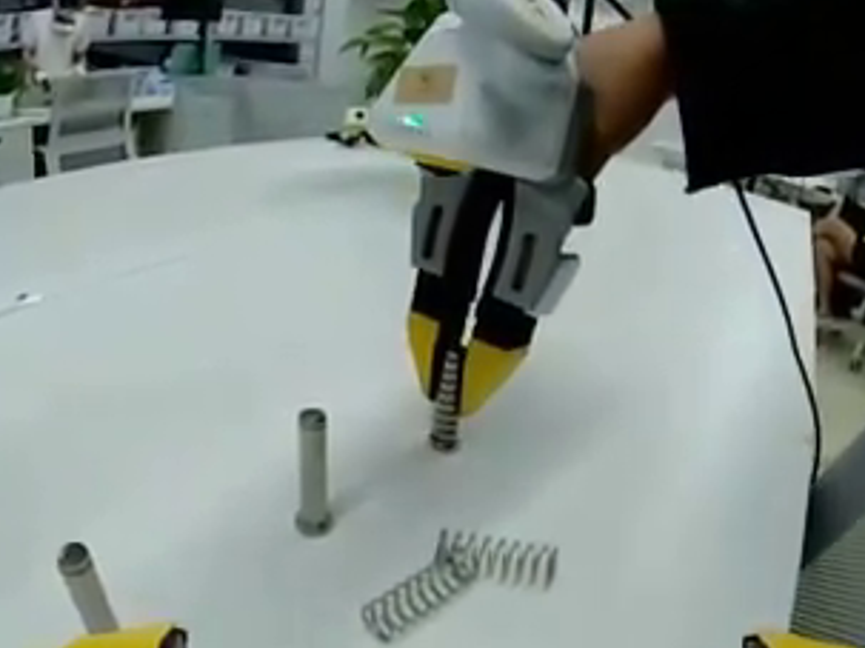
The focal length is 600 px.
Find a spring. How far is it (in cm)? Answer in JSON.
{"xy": [512, 563], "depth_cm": 25.4}
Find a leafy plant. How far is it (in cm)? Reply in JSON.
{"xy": [386, 44], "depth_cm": 83.5}
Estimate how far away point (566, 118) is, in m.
0.219
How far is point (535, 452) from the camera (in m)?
0.334
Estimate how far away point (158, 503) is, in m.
0.250
